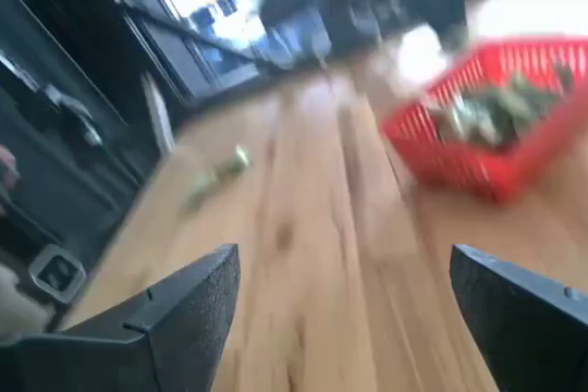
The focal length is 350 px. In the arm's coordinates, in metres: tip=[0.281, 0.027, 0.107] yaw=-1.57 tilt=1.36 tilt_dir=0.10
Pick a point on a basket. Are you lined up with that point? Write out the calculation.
Basket: at (456, 164)
Where the gripper would land if lowered vertically: below the picture
Gap right in the picture ≈ 0.061 m
Gap up in the picture ≈ 0.131 m
Picture right, in the arm's axes = (cos(yaw), sin(yaw)) = (cos(-1.57), sin(-1.57)) = (0.001, -1.000)
Picture up, in the arm's axes = (-sin(yaw), cos(yaw)) = (1.000, 0.001)
Move = gap right × picture right + gap up × picture up = 0.061 × (0.001, -1.000) + 0.131 × (1.000, 0.001) = (0.131, -0.061) m
Target = tip + move = (0.281, 0.027) + (0.131, -0.061) = (0.412, -0.034) m
Distance to move = √(0.131² + (-0.061)²) = 0.145 m
Lined up (within 0.02 m)? 0.145 ≥ 0.02, so no
